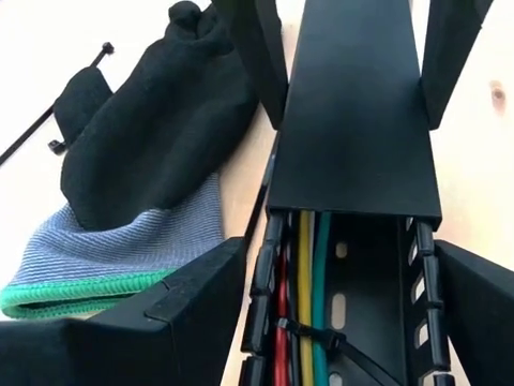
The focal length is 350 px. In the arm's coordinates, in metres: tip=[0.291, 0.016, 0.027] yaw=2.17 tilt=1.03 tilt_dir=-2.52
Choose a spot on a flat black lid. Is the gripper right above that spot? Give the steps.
Flat black lid: pixel (354, 118)
Spot straight below the gripper: (340, 281)
Error right in the image ~ 0.006 m
Error up in the image ~ 0.041 m
Image right, in the arm's axes = (cos(yaw), sin(yaw)) = (cos(2.17), sin(2.17)) = (-0.564, 0.826)
Image up, in the arm's axes = (-sin(yaw), cos(yaw)) = (-0.826, -0.564)
Move = error right * image right + error up * image up = 0.006 * (-0.564, 0.826) + 0.041 * (-0.826, -0.564) = (-0.037, -0.018) m
New position = tip + move = (0.291, 0.016) + (-0.037, -0.018) = (0.254, -0.002) m
Distance to move = sqrt((-0.037)**2 + (-0.018)**2) = 0.041 m
Lined up (within 0.02 m)? 0.041 >= 0.02, so no
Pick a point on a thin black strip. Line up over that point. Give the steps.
Thin black strip: pixel (322, 343)
Spot straight below the gripper: (340, 281)
Error right in the image ~ -0.007 m
Error up in the image ~ -0.023 m
Image right, in the arm's axes = (cos(yaw), sin(yaw)) = (cos(2.17), sin(2.17)) = (-0.564, 0.826)
Image up, in the arm's axes = (-sin(yaw), cos(yaw)) = (-0.826, -0.564)
Move = error right * image right + error up * image up = -0.007 * (-0.564, 0.826) + (-0.023) * (-0.826, -0.564) = (0.023, 0.007) m
New position = tip + move = (0.291, 0.016) + (0.023, 0.007) = (0.314, 0.023) m
Distance to move = sqrt(0.023**2 + 0.007**2) = 0.024 m
Lined up before the move (within 0.02 m)? 0.024 >= 0.02, so no
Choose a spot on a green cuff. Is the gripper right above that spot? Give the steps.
Green cuff: pixel (81, 288)
Spot straight below the gripper: (340, 281)
Error right in the image ~ -0.087 m
Error up in the image ~ -0.006 m
Image right, in the arm's axes = (cos(yaw), sin(yaw)) = (cos(2.17), sin(2.17)) = (-0.564, 0.826)
Image up, in the arm's axes = (-sin(yaw), cos(yaw)) = (-0.826, -0.564)
Move = error right * image right + error up * image up = -0.087 * (-0.564, 0.826) + (-0.006) * (-0.826, -0.564) = (0.054, -0.068) m
New position = tip + move = (0.291, 0.016) + (0.054, -0.068) = (0.345, -0.052) m
Distance to move = sqrt(0.054**2 + (-0.068)**2) = 0.087 m
Lined up (within 0.02 m)? 0.087 >= 0.02, so no
